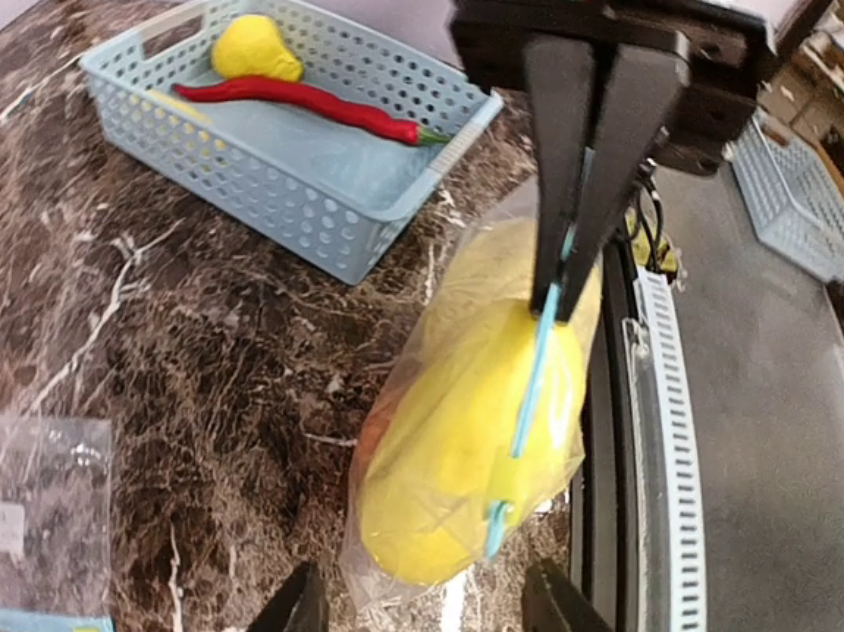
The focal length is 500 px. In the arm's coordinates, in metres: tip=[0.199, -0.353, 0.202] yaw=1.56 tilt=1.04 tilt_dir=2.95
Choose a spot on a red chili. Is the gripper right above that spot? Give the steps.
Red chili: pixel (360, 116)
Going straight down, the gripper lands at: (327, 602)
Offset right in the image ≈ -0.008 m (measured parallel to the ground, though from here the point appears right of the landing spot)
Offset up in the image ≈ 0.387 m
Image right, in the arm's axes = (cos(yaw), sin(yaw)) = (cos(1.56), sin(1.56)) = (0.011, 1.000)
Image up, in the arm's axes = (-sin(yaw), cos(yaw)) = (-1.000, 0.011)
Move = offset right * image right + offset up * image up = -0.008 * (0.011, 1.000) + 0.387 * (-1.000, 0.011) = (-0.387, -0.004) m
Target = tip + move = (0.199, -0.353) + (-0.387, -0.004) = (-0.188, -0.357) m
Length of the move = sqrt((-0.387)^2 + (-0.004)^2) = 0.387 m
Lined up (within 0.02 m)? 0.387 >= 0.02, so no
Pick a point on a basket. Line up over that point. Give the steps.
Basket: pixel (330, 189)
Going straight down, the gripper lands at: (327, 602)
Offset right in the image ≈ -0.025 m
Offset up in the image ≈ 0.214 m
Image right, in the arm's axes = (cos(yaw), sin(yaw)) = (cos(1.56), sin(1.56)) = (0.011, 1.000)
Image up, in the arm's axes = (-sin(yaw), cos(yaw)) = (-1.000, 0.011)
Move = offset right * image right + offset up * image up = -0.025 * (0.011, 1.000) + 0.214 * (-1.000, 0.011) = (-0.214, -0.023) m
Target = tip + move = (0.199, -0.353) + (-0.214, -0.023) = (-0.015, -0.376) m
Length of the move = sqrt((-0.214)^2 + (-0.023)^2) = 0.215 m
Lined up before the move (within 0.02 m)? 0.215 >= 0.02, so no
